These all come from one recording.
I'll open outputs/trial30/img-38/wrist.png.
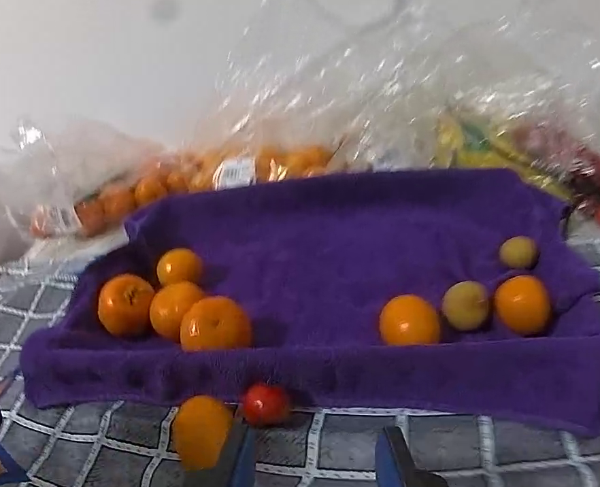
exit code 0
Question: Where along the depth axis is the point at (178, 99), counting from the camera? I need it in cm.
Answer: 50.1cm

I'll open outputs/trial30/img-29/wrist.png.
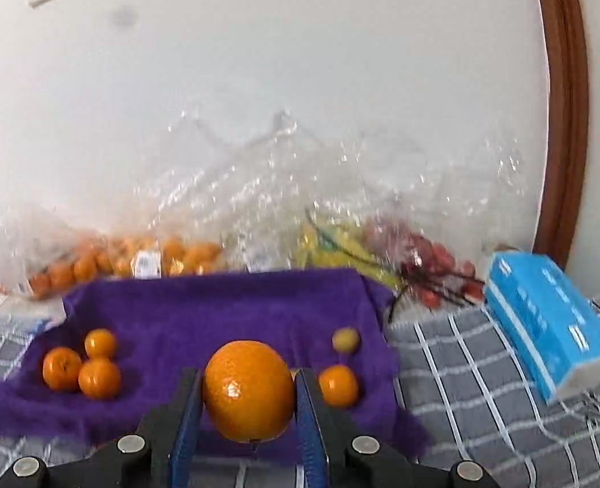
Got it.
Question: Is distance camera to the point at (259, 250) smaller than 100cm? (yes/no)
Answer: Yes

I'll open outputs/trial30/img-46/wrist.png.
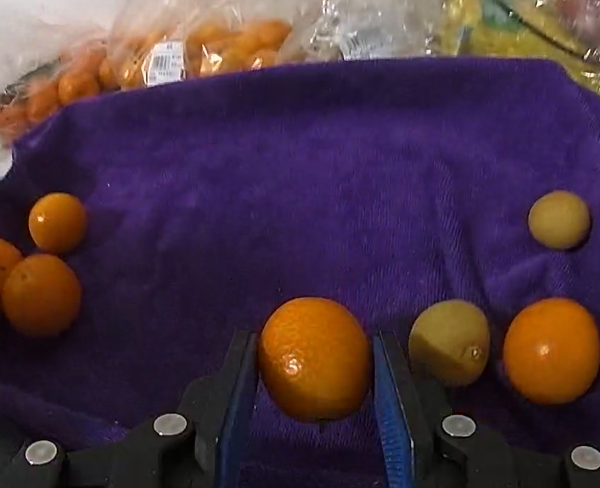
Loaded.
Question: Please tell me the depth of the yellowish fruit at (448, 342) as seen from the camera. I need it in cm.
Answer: 12.1cm

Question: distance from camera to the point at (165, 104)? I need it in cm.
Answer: 25.6cm

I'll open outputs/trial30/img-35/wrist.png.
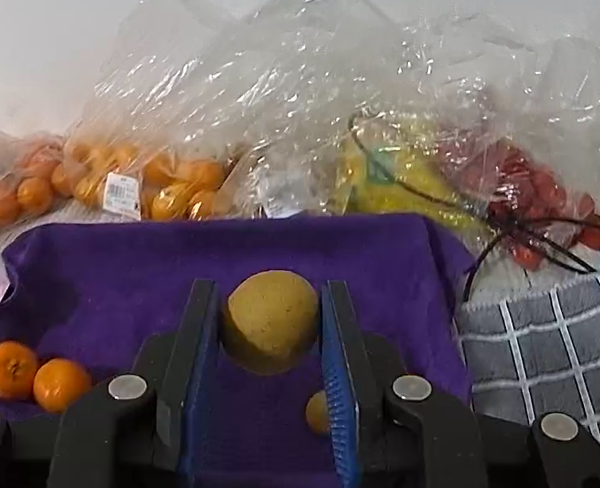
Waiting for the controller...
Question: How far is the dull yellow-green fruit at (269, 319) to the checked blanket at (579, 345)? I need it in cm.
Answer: 28.0cm

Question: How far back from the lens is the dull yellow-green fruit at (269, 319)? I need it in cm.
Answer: 11.3cm

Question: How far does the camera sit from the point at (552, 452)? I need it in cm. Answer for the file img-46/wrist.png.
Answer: 10.5cm

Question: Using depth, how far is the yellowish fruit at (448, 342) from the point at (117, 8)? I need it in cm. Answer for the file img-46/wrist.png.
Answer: 42.9cm

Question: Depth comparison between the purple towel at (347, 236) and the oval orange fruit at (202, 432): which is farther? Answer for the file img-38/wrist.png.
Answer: The purple towel

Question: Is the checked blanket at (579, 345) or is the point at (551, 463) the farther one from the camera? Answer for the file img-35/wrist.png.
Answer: The checked blanket at (579, 345)

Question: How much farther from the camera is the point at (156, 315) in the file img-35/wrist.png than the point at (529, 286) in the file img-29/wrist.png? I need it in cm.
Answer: 7.6cm

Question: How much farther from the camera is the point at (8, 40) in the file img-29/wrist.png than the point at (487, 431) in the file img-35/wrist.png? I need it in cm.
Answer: 29.2cm

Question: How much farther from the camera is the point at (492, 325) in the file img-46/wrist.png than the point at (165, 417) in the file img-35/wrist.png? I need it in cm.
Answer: 6.5cm

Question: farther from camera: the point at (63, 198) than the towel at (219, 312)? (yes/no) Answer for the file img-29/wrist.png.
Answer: Yes

